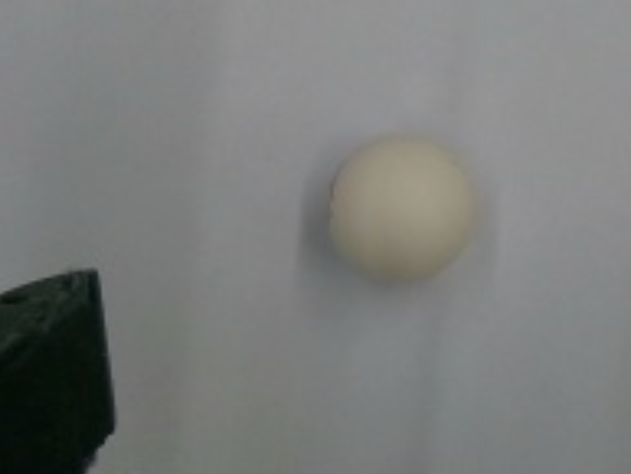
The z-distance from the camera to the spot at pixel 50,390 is 7.7 centimetres.
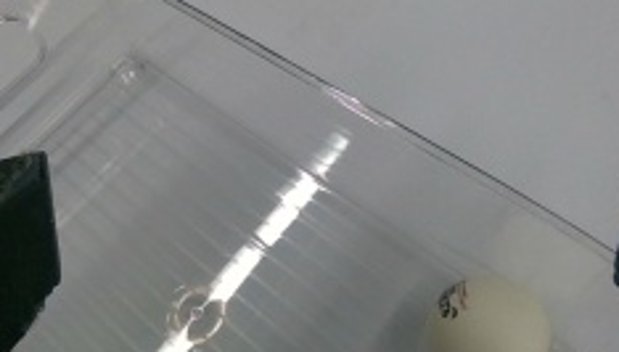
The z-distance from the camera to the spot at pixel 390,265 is 24.0 centimetres.
